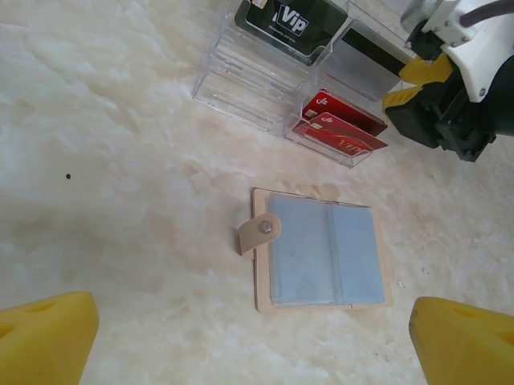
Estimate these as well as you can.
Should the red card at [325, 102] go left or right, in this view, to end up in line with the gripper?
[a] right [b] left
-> b
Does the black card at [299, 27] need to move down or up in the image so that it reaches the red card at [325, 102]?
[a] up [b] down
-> b
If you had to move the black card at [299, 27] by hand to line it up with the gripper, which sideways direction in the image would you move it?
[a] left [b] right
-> a
